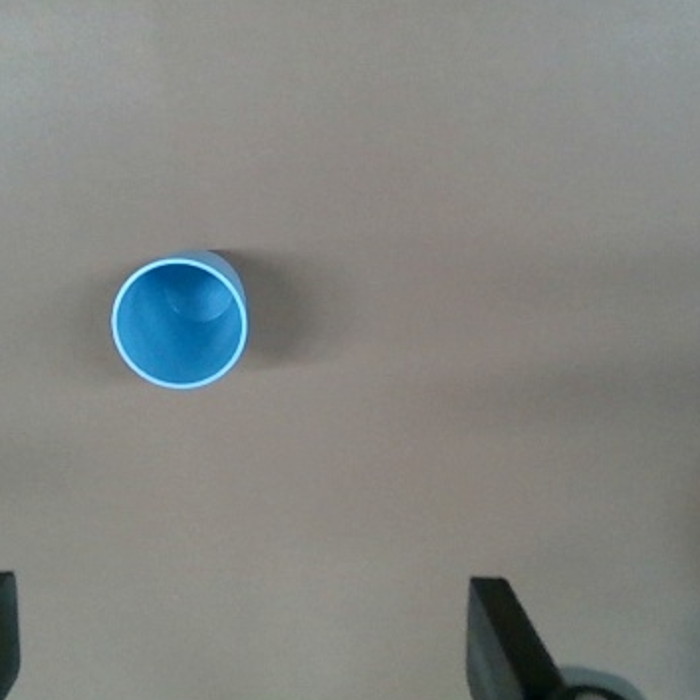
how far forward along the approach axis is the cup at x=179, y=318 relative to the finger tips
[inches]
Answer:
In the gripper's forward direction, the gap from the tips to the cup at x=179, y=318 measures 15.0 inches.
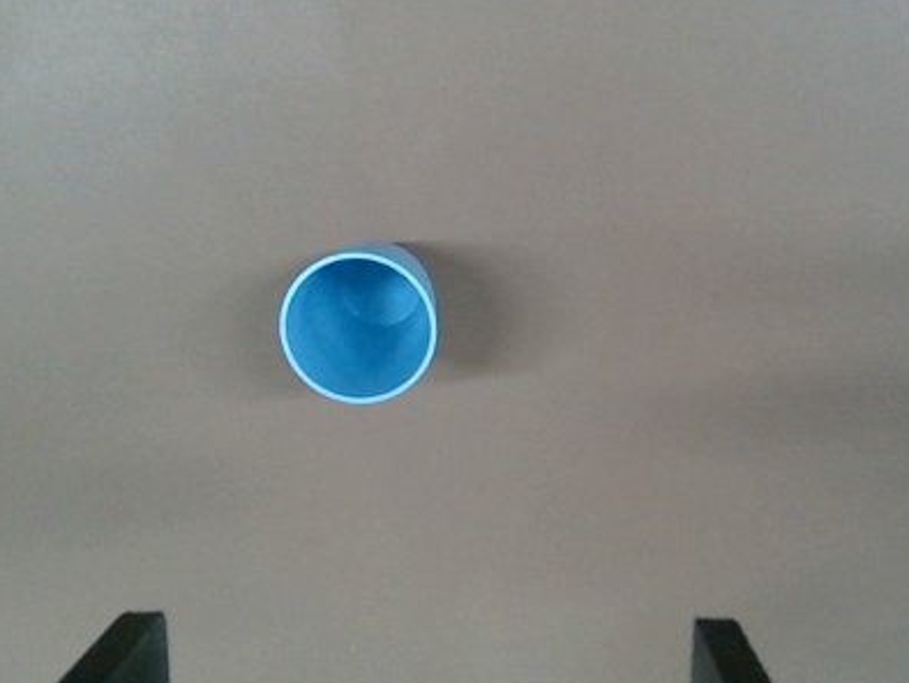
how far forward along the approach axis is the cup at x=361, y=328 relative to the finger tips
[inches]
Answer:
In the gripper's forward direction, the gap from the tips to the cup at x=361, y=328 measures 14.7 inches.
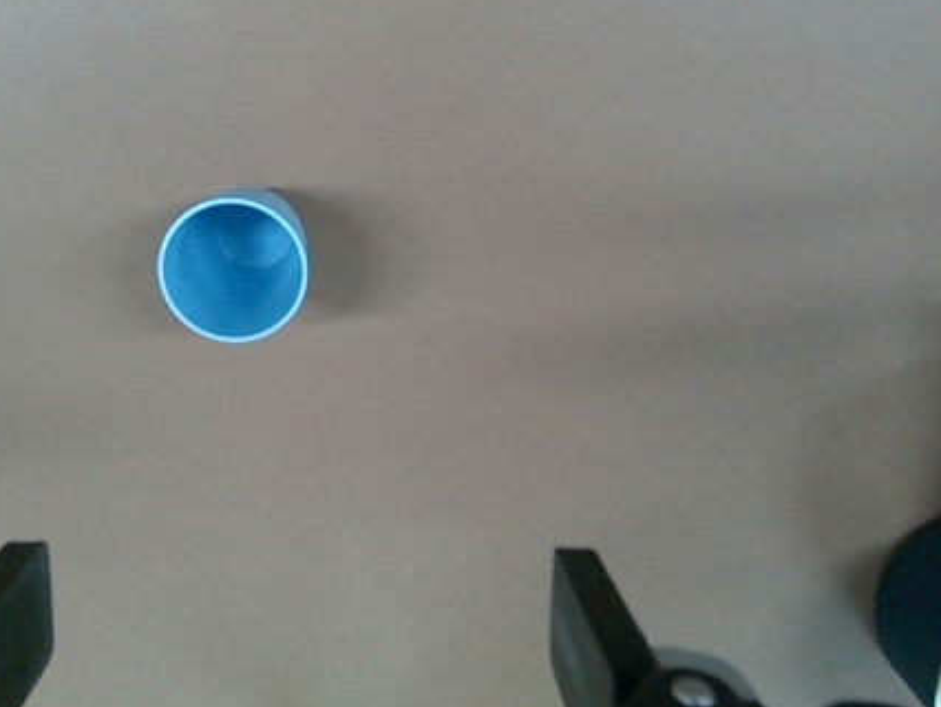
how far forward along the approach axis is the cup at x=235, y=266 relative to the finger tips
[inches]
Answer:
In the gripper's forward direction, the gap from the tips to the cup at x=235, y=266 measures 14.9 inches.
